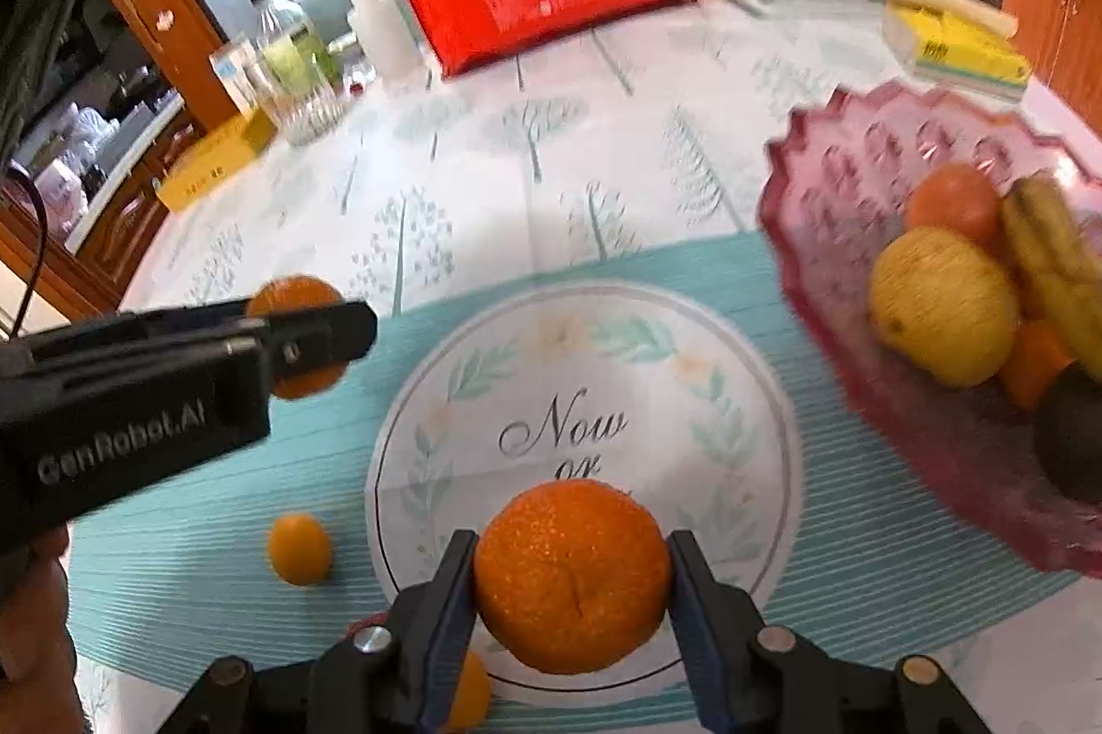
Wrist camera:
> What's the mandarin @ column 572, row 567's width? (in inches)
The mandarin @ column 572, row 567: about 1.7 in.
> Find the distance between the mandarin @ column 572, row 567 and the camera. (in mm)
Looks like 99 mm.
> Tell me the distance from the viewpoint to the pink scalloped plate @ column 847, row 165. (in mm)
I'd estimate 210 mm.
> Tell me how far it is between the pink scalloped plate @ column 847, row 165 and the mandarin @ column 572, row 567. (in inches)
9.5 in
